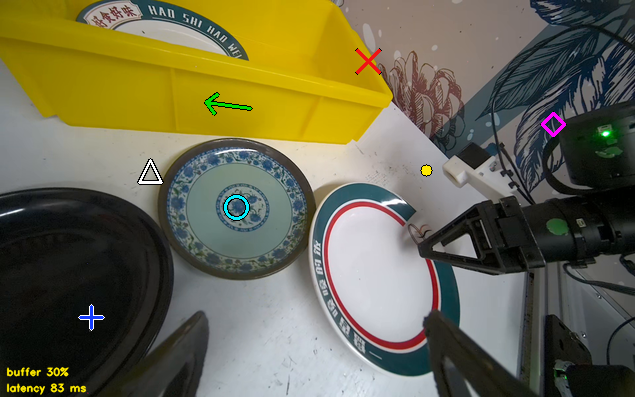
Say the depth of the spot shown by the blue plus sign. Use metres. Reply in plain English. The spot shown by the blue plus sign sits about 0.150 m away.
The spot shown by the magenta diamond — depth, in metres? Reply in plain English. 0.410 m from the camera.
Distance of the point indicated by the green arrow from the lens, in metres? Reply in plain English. Its depth is about 0.228 m.
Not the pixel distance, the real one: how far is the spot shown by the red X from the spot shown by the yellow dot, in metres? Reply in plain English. 0.220 m or so.
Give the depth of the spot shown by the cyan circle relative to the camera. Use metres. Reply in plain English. Estimated at 0.233 m.
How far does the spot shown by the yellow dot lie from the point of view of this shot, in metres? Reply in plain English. Depth: 0.432 m.
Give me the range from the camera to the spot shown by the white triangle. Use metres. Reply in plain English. That's 0.220 m.
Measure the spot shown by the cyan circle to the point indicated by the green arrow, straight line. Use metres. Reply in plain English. I get 0.105 m.
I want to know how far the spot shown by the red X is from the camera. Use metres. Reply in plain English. Depth: 0.332 m.
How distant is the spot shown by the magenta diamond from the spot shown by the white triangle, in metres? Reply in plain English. roughly 0.638 m
